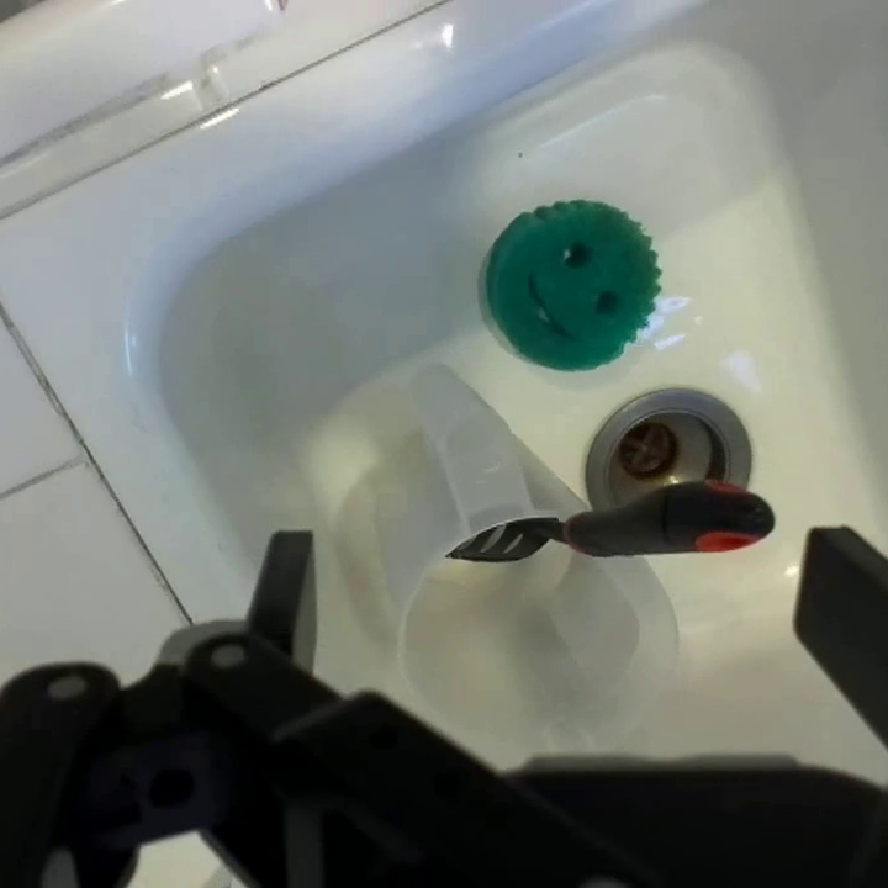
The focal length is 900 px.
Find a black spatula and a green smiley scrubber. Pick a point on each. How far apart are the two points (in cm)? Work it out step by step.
Black spatula: pixel (660, 519), depth ≈ 29.4 cm
Green smiley scrubber: pixel (574, 286), depth ≈ 52.1 cm
Difference in the image plane ≈ 11.8 cm
Depth difference = 52.1 - 29.4 = 22.7 cm
Straight-line distance = sqrt(difference in the image plane^2 + depth difference^2) = sqrt(11.8^2 + 22.7^2) = 25.6 cm
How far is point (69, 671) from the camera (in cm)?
10.9
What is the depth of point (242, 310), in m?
0.525
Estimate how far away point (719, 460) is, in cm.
59.7
